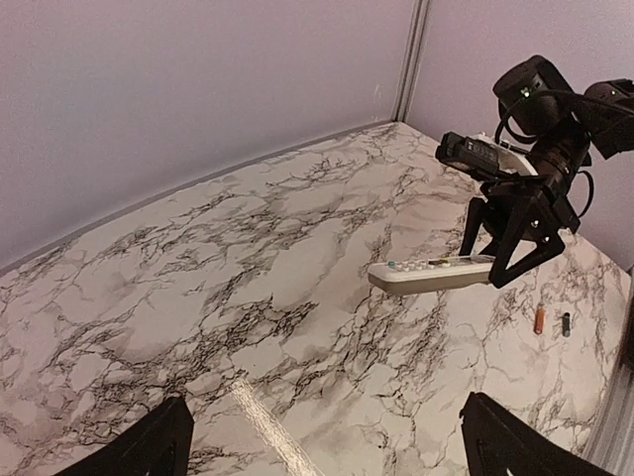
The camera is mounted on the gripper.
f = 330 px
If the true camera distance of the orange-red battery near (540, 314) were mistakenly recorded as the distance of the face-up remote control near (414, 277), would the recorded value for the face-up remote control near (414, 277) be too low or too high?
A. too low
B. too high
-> B
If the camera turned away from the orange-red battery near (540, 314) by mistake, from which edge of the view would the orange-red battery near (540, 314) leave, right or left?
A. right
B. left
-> A
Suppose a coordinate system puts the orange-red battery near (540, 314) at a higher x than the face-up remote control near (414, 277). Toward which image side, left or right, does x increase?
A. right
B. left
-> A
